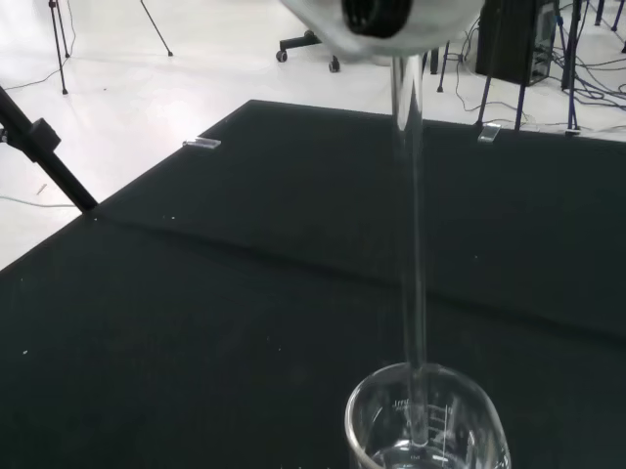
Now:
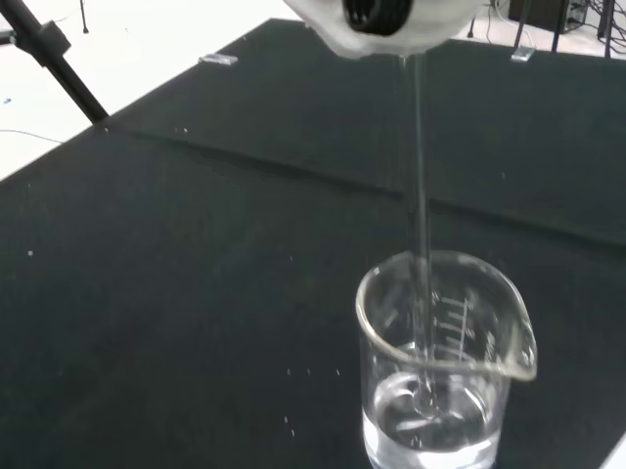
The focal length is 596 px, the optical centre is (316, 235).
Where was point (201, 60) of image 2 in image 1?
[185, 143]
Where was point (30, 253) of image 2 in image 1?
[25, 353]
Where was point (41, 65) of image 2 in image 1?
[32, 161]
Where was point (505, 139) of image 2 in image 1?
[476, 220]
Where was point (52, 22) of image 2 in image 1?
[42, 121]
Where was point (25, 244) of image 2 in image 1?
[20, 344]
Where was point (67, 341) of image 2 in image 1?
[65, 446]
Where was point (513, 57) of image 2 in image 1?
[480, 138]
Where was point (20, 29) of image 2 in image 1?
[11, 128]
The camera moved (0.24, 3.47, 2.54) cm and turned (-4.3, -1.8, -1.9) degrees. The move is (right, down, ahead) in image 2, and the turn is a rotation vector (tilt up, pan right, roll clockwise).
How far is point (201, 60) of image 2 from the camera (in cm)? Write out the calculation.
Same point in image 1: (185, 143)
Lens distortion: small
Without the rotation = (185, 143) rotated by (4.3, 1.8, 1.9) degrees = (207, 93)
Parallax in y = 93 - 60 = 33 px
Pixels from centre = 93 - 235 = -142 px
Depth = (focal length × move down - pixels from centre × move ahead) / parallax = (596 × 3.47 - (-142) × 2.54) / 33 = (2068.12 - (-360.68)) / 33 = 2428.8 / 33 = 73.6 cm
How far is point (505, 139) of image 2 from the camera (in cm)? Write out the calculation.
Same point in image 1: (476, 220)
Lens distortion: small
Without the rotation = (476, 220) rotated by (4.3, 1.8, 1.9) degrees = (498, 180)
Parallax in y = 180 - 139 = 41 px
Pixels from centre = 180 - 235 = -55 px
Depth = (focal length × move down - pixels from centre × move ahead) / parallax = (596 × 3.47 - (-55) × 2.54) / 41 = (2068.12 - (-139.7)) / 41 = 2207.82 / 41 = 53.8 cm
